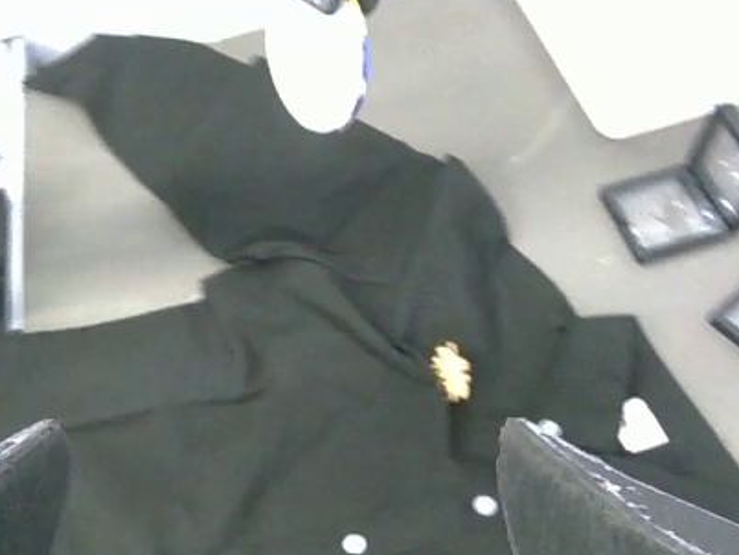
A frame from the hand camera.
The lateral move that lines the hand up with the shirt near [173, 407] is 89 mm left.
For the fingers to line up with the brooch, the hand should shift 109 mm right.
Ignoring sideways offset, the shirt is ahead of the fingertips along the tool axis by 223 mm.
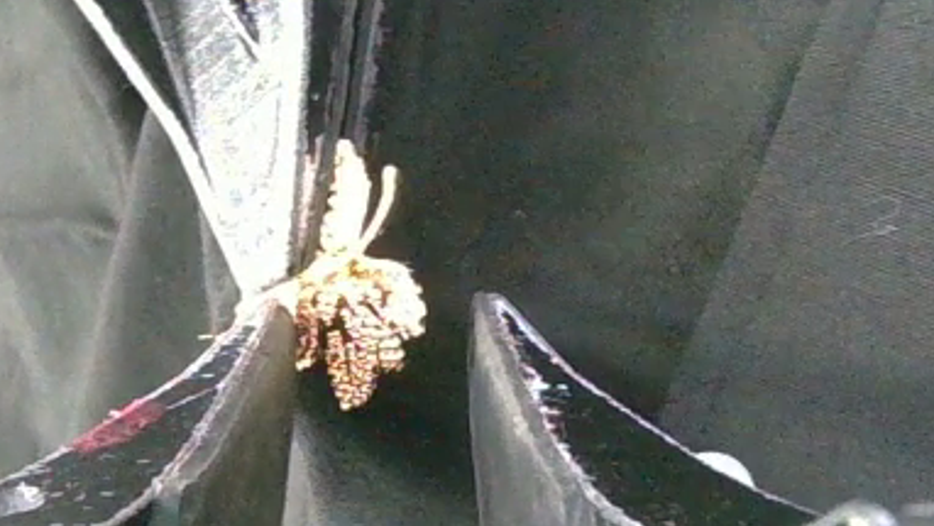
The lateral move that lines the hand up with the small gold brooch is 3 mm left.
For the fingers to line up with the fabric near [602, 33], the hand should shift 39 mm right.
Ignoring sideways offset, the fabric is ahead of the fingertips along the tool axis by 52 mm.
